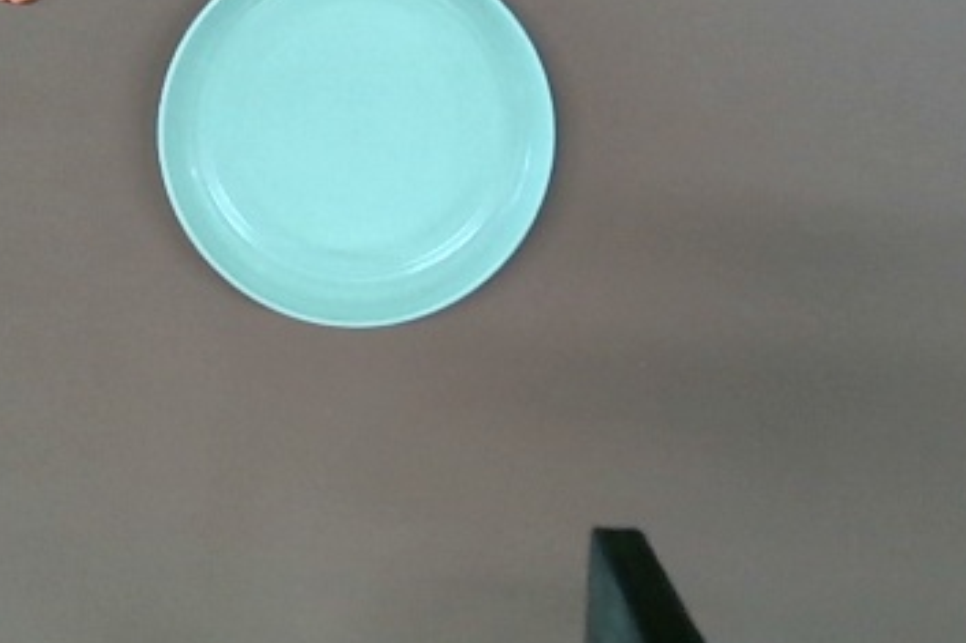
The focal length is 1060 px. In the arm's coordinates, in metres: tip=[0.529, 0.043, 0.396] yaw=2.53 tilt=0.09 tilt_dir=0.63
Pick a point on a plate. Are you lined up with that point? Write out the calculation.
Plate: at (354, 121)
Where the gripper would land: (350, 127)
Error right in the picture ≈ 0.001 m
Error up in the picture ≈ 0.003 m
Picture right, in the arm's axes = (cos(yaw), sin(yaw)) = (cos(2.53), sin(2.53)) = (-0.819, 0.574)
Picture up, in the arm's axes = (-sin(yaw), cos(yaw)) = (-0.574, -0.819)
Move = error right · picture right + error up · picture up = 0.001 · (-0.819, 0.574) + 0.003 · (-0.574, -0.819) = (-0.003, -0.002) m
New position = tip + move = (0.529, 0.043) + (-0.003, -0.002) = (0.526, 0.041) m
Length of the move = √((-0.003)² + (-0.002)²) = 0.004 m
Lined up (within 0.02 m)? 0.004 < 0.02, so yes
